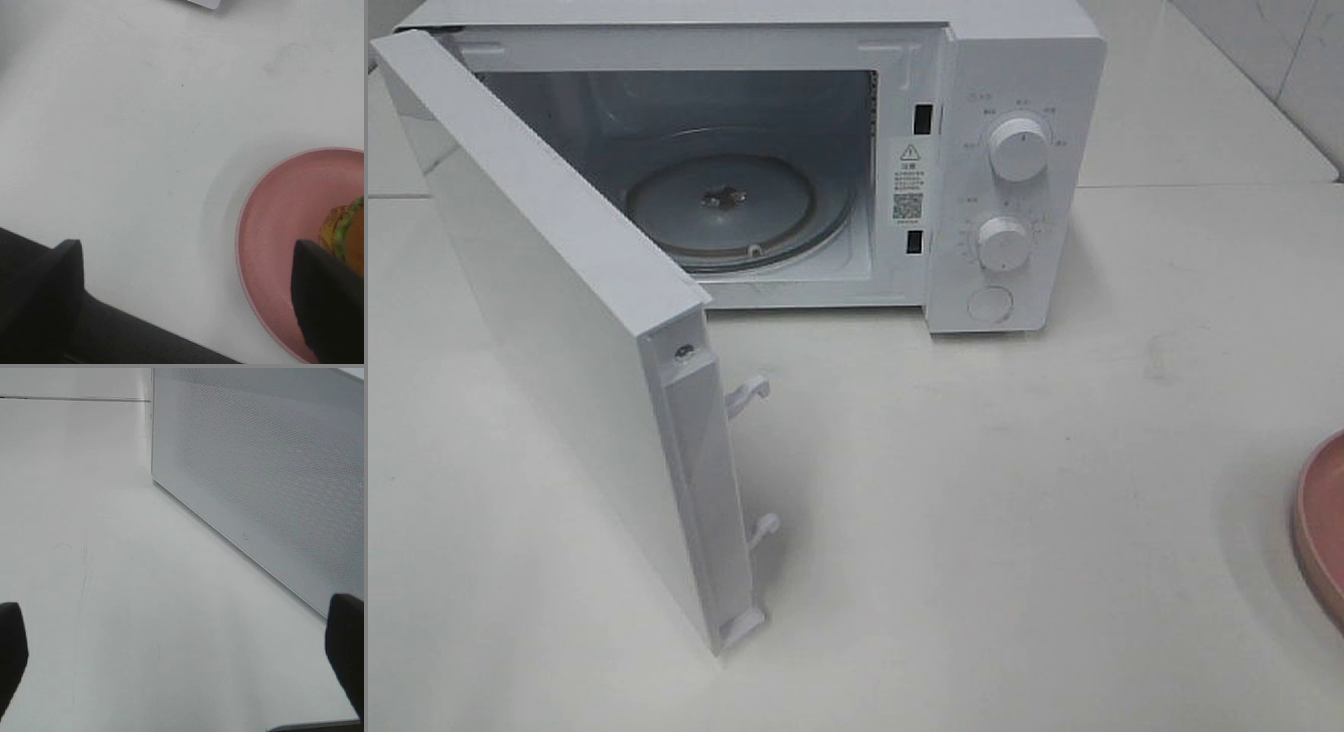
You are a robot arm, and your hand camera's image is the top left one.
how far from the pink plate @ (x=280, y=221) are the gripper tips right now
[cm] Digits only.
25.6
